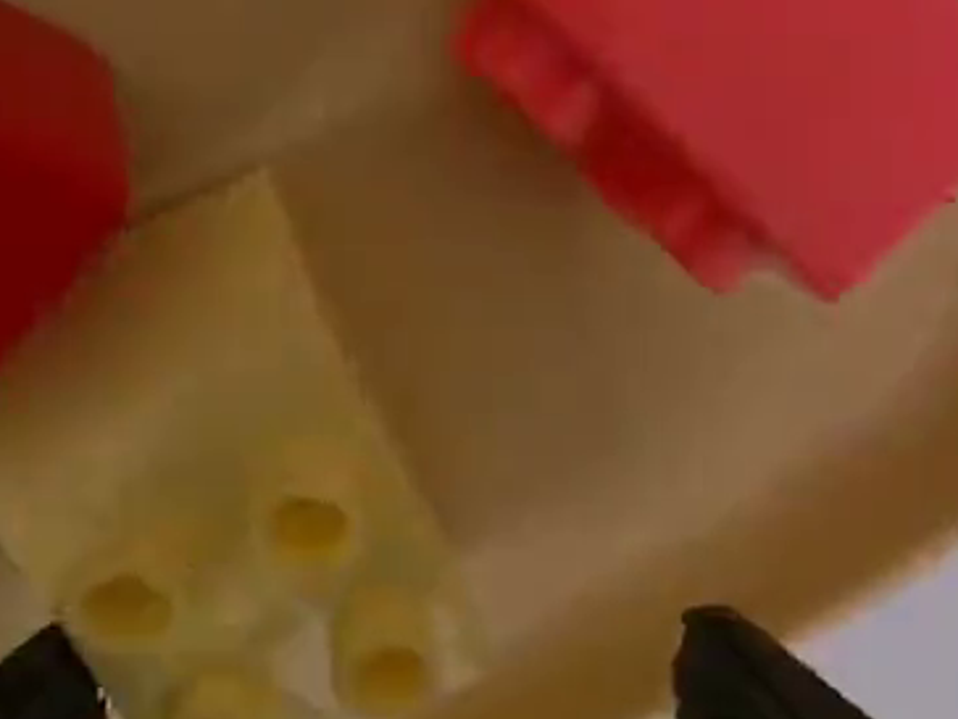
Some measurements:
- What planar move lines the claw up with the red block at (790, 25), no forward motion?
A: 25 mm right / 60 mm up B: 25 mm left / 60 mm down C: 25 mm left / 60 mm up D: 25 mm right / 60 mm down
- A
